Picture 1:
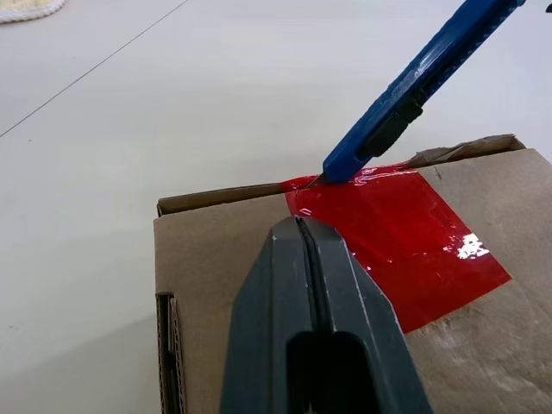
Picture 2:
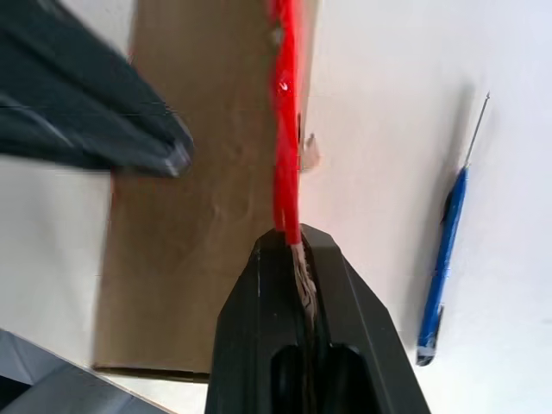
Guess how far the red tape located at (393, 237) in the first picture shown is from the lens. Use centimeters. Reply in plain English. Roughly 10.9cm.
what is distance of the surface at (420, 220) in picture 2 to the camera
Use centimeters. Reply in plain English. It's about 19.6cm away.
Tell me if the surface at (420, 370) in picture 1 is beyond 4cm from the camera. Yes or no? yes
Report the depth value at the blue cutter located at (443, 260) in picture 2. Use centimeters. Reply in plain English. Its depth is about 18.6cm.
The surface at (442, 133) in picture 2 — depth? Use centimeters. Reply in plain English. I'd say 19.7cm.
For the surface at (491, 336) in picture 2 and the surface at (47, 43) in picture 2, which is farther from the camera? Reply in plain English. It would be the surface at (491, 336) in picture 2.
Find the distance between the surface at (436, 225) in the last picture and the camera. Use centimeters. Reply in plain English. I'd say 19.5cm.
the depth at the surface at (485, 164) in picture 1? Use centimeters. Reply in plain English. It's roughly 13.1cm from the lens.
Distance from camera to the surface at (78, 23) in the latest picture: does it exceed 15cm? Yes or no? no
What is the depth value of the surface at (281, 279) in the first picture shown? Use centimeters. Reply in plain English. I'd estimate 6.4cm.
